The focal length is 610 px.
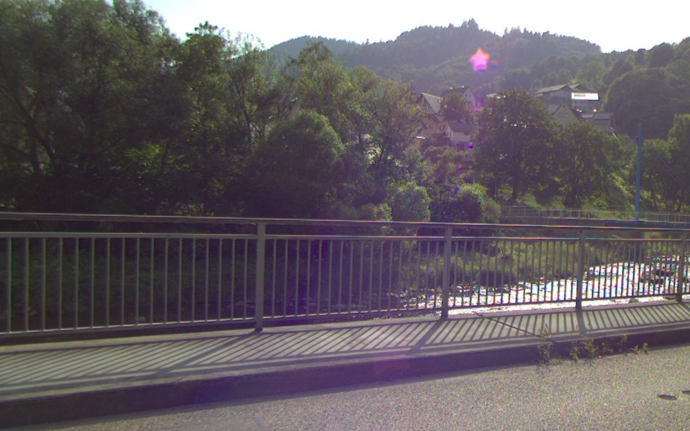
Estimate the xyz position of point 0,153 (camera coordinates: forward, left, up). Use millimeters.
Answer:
(42086, 21132, 3690)

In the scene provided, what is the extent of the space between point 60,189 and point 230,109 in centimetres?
1129

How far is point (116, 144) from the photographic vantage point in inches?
1653

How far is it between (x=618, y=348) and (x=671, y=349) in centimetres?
67

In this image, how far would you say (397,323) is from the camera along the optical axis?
704cm

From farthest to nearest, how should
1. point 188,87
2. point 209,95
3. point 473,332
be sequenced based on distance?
point 188,87 > point 209,95 > point 473,332

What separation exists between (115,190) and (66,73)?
7.41 meters

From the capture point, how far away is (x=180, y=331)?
665cm

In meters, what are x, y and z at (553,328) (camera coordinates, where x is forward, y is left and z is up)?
(7.03, -2.51, -1.31)

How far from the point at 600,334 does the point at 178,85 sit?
1414 inches

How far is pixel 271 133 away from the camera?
135 feet

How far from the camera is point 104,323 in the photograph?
630cm

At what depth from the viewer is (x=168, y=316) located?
258 inches

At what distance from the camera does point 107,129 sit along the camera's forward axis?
41.6m

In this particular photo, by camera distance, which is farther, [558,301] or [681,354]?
[558,301]

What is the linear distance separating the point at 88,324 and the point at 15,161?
36634mm

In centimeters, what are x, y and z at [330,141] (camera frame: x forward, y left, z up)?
(4001, 82, 459)

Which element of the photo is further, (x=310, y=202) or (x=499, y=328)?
(x=310, y=202)

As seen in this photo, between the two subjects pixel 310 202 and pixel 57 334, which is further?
pixel 310 202

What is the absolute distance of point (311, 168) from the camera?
46152mm

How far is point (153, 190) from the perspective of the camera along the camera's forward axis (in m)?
44.3

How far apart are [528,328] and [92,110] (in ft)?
120

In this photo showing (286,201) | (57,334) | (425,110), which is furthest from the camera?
(425,110)
